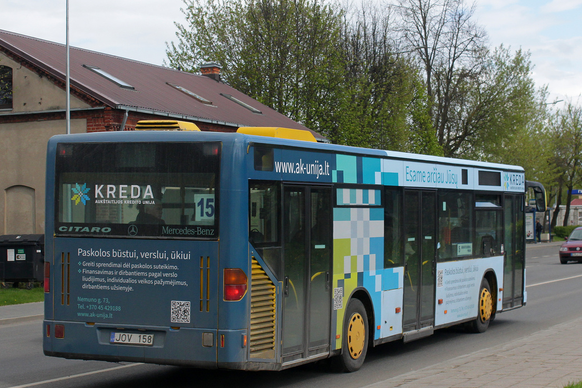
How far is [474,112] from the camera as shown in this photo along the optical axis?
51001 millimetres

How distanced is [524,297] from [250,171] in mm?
8793

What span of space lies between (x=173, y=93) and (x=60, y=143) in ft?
65.5

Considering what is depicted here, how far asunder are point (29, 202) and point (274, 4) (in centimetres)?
2168

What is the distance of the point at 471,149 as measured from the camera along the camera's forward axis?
52.7 metres

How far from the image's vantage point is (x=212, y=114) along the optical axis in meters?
26.9

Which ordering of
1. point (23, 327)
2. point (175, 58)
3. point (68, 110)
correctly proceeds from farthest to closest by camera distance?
point (175, 58) > point (68, 110) > point (23, 327)

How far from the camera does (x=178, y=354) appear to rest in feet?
24.0

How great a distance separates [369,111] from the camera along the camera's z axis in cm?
4299

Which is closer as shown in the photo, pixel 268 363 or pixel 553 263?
pixel 268 363

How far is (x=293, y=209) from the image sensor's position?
806cm

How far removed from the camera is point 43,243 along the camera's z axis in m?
20.6

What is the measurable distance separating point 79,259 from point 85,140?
1.25m

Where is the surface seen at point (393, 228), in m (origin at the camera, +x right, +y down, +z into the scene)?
(1.36, 0.46, 10.05)

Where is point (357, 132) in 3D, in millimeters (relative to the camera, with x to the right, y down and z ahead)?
(3526, -3248, 39939)

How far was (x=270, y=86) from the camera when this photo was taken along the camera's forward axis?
39765 millimetres

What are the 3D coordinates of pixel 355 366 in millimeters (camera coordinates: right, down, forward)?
(789, 2112, 9228)

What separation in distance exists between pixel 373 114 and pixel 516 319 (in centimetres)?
3025

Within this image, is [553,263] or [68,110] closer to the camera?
[68,110]

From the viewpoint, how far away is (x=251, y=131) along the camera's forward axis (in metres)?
8.26

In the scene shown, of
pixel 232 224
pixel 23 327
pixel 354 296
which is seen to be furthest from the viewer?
pixel 23 327

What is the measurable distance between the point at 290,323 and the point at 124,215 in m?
2.05
